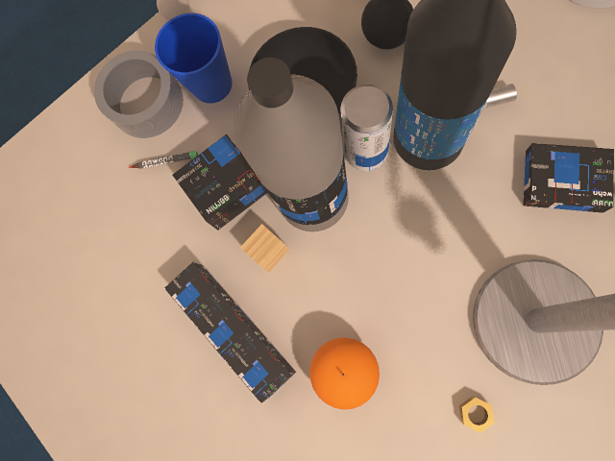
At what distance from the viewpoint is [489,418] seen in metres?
0.576

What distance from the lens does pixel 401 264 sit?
0.637 metres

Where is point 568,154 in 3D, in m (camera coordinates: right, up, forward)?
(0.300, 0.088, 0.613)

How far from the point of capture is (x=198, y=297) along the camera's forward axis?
0.616 meters

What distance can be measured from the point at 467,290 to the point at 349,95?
265 millimetres

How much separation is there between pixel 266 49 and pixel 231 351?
0.371 meters

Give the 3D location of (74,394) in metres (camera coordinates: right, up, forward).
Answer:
(-0.283, -0.199, 0.648)

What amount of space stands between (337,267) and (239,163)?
0.170 m

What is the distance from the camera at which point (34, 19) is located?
5.997ft

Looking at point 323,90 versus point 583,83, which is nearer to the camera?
point 323,90

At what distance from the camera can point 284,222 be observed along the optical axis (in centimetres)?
66.3

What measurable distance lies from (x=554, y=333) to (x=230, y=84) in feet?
1.624

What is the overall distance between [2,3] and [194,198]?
1717 millimetres

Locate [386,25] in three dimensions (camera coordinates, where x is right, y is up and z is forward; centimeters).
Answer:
(9.5, 24.5, 63.7)

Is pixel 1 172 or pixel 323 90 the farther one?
pixel 1 172

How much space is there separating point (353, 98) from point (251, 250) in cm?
20.9

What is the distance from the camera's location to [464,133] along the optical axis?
1.837ft

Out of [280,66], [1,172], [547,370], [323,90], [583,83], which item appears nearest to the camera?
[280,66]

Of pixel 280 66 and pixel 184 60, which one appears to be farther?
pixel 184 60

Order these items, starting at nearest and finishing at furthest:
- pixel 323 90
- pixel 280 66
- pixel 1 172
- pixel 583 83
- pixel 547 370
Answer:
1. pixel 280 66
2. pixel 323 90
3. pixel 547 370
4. pixel 583 83
5. pixel 1 172

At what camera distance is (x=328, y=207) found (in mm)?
569

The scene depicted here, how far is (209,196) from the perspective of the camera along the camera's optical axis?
0.623 metres

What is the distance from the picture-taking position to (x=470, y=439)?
0.590 metres
